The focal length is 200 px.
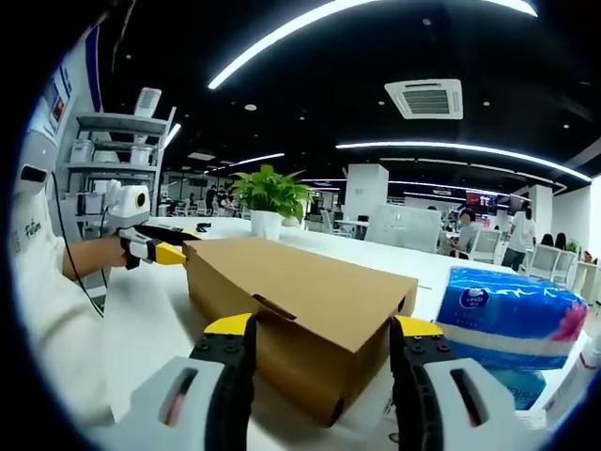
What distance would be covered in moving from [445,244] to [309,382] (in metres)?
3.16

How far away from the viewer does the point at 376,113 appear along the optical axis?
9.141 ft

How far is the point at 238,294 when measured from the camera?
0.14m

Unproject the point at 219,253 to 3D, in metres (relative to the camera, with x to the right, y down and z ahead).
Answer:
(-0.116, 0.029, 0.214)

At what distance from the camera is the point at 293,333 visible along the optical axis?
0.324 ft

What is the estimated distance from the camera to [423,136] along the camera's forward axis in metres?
3.12

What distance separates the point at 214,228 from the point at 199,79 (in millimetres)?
2609

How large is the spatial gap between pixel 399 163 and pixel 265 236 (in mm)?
5118

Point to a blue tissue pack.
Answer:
(506,315)

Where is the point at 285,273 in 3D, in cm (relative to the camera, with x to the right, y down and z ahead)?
(-2.8, 4.1, 17.6)

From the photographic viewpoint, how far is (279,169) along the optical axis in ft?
18.26

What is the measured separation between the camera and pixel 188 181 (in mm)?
4910

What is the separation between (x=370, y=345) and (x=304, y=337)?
0.04 m

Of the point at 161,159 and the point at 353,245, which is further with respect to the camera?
the point at 161,159

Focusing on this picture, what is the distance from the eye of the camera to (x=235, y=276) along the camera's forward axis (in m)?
0.15

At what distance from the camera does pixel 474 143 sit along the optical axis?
103.60 inches

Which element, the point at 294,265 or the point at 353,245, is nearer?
the point at 294,265

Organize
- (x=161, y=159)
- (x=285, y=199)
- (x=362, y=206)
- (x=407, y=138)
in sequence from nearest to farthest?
(x=285, y=199)
(x=161, y=159)
(x=407, y=138)
(x=362, y=206)
